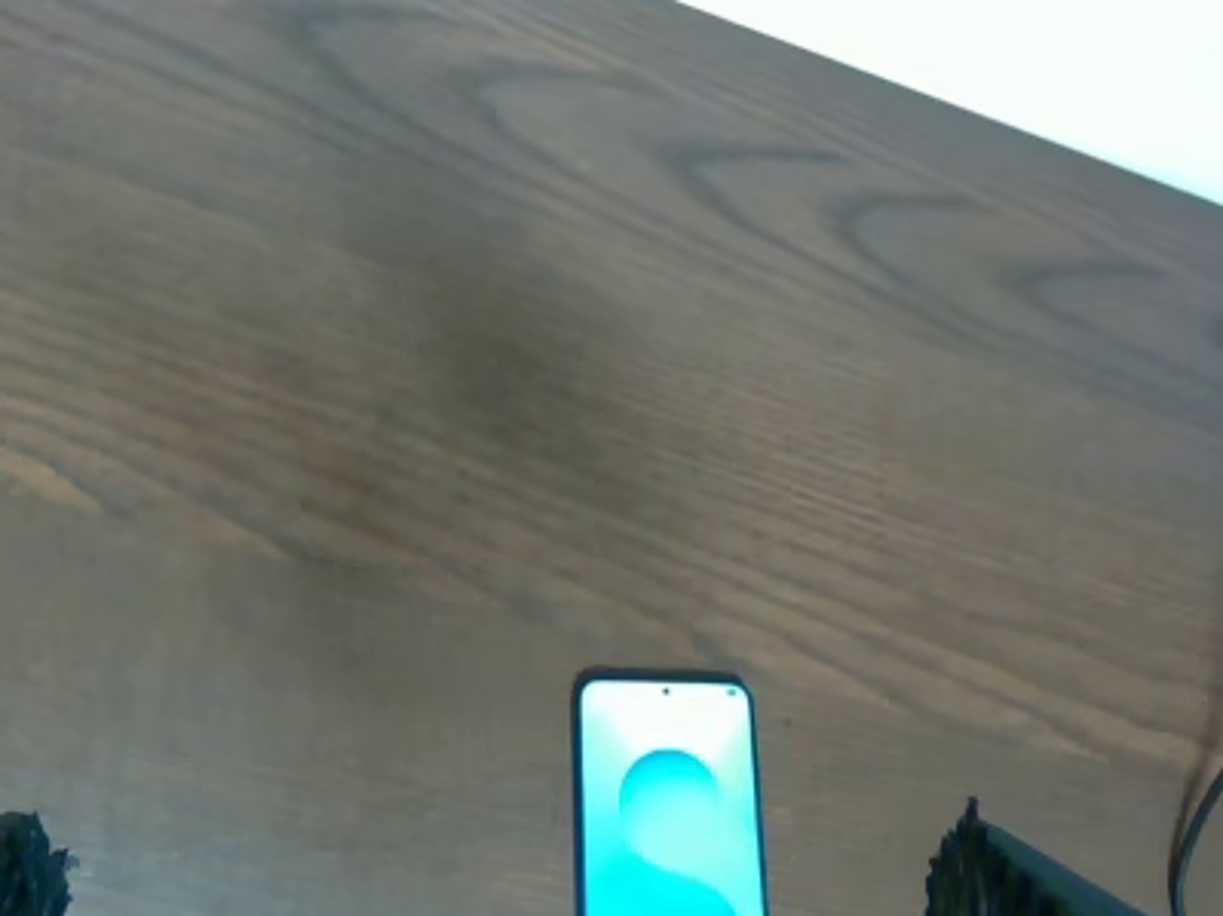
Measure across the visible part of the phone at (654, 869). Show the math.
Real size ≈ 7.5 cm
Edges: (578, 872), (765, 867)
Size in pixels = √((765 - 578)² + (872 - 867)²) = 187 px
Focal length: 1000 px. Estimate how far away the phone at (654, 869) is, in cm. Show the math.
Distance from the camera = focal length · real size / size in pixels = 1000 · 7.5 / 187 = 40.1 cm
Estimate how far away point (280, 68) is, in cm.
45.4
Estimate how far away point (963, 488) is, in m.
0.477
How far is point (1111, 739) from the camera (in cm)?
45.4
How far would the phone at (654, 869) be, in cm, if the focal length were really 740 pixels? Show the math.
Distance from the camera = focal length · real size / size in pixels = 740 · 7.5 / 187 = 29.7 cm
